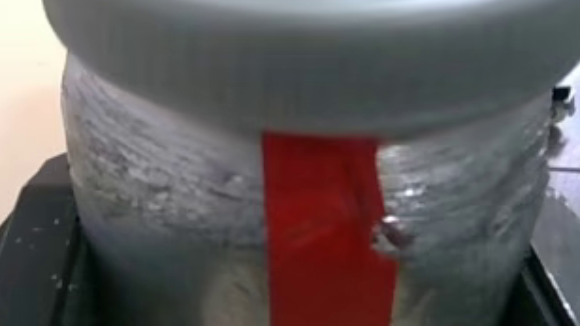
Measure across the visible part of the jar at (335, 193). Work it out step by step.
Real size ≈ 4.1 cm
Endpoints: (76, 193), (541, 193)
Size in the image = 541 - 76 = 465 px
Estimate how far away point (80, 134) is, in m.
0.066
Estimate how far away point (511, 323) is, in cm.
7.0
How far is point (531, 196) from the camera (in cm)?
6.4
